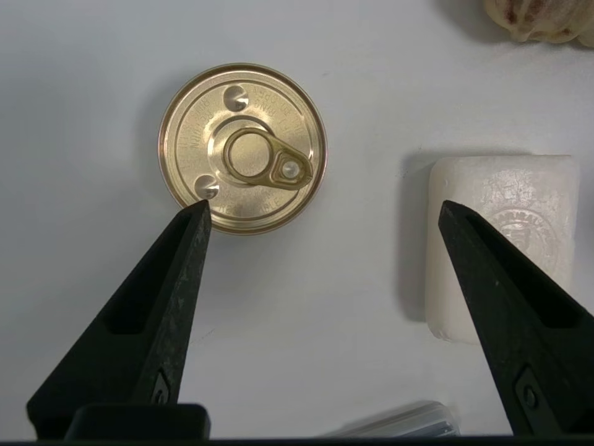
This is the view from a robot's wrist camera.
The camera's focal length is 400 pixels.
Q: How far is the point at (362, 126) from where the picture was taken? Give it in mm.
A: Approx. 192 mm
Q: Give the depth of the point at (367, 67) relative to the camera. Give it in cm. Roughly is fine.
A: Approx. 19 cm
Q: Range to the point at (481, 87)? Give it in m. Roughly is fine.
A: Approx. 0.19 m
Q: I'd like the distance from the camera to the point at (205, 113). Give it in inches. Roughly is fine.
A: Approx. 6 in
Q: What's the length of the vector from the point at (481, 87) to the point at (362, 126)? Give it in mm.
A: Approx. 59 mm
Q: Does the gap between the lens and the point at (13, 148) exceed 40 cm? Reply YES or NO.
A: NO
